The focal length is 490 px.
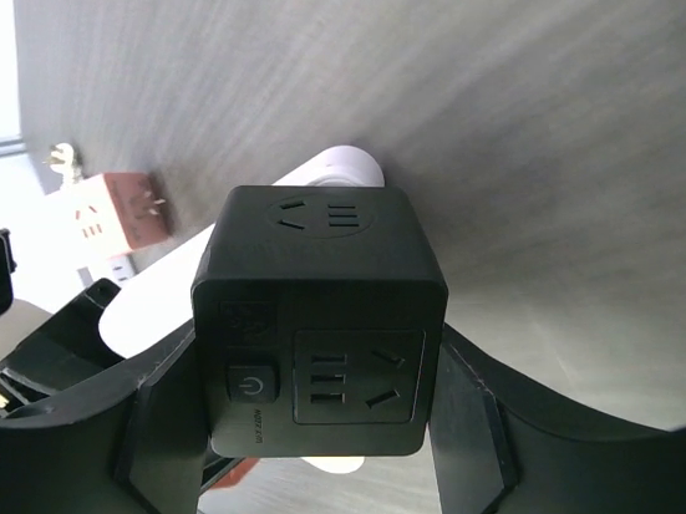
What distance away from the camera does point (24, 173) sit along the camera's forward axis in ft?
2.918

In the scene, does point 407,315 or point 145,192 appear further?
point 145,192

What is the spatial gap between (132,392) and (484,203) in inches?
4.69

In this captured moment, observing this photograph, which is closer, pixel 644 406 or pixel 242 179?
pixel 644 406

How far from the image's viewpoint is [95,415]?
6.6 centimetres

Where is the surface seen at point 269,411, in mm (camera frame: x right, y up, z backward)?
(-18, -38, -119)

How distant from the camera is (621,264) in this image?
0.431ft

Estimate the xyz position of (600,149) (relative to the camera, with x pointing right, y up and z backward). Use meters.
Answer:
(0.066, 0.027, -0.126)

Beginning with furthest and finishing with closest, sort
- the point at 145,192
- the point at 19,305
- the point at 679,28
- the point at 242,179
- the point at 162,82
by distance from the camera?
1. the point at 145,192
2. the point at 162,82
3. the point at 242,179
4. the point at 19,305
5. the point at 679,28

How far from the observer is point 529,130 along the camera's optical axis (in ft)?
0.456

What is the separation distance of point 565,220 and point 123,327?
0.558 feet

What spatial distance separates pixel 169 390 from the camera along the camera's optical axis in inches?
3.64

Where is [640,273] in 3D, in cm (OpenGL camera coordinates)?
(7.8, -0.4, -12.8)

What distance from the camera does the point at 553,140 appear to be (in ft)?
0.442

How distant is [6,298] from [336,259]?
20.2cm

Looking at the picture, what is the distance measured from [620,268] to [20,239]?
984mm

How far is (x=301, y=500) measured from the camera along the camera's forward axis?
36.9cm

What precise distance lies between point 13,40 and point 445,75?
73.4 cm

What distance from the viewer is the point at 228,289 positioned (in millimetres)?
104

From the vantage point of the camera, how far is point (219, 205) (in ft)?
1.017

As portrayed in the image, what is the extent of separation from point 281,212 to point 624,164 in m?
0.088

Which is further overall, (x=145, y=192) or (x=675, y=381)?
(x=145, y=192)

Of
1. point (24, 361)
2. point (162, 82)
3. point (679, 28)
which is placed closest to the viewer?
point (679, 28)
